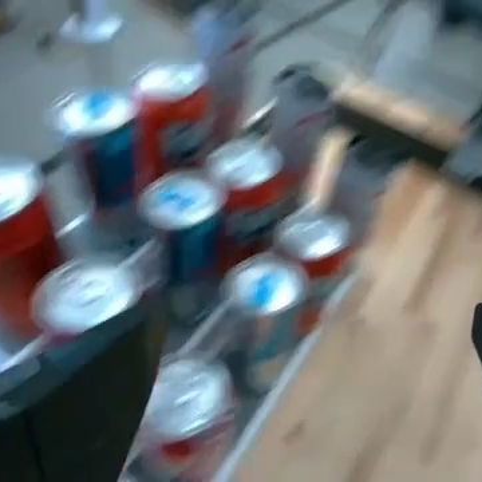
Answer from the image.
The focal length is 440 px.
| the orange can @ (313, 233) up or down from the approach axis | down |
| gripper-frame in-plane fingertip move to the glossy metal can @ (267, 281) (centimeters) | 2.1 to the left, 7.6 down |
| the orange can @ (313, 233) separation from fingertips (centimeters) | 25.7 |
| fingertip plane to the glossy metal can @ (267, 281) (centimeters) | 18.8 |
